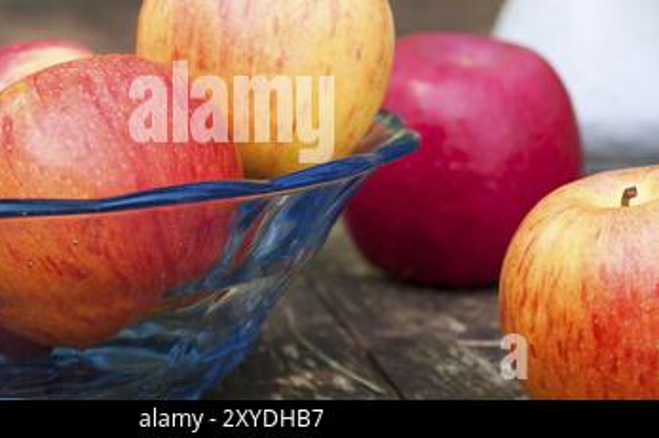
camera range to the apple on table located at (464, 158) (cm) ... 77
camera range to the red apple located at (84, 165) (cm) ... 59
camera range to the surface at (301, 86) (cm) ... 66
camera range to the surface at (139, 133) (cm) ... 59
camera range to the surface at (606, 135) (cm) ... 80
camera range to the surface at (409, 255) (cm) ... 76
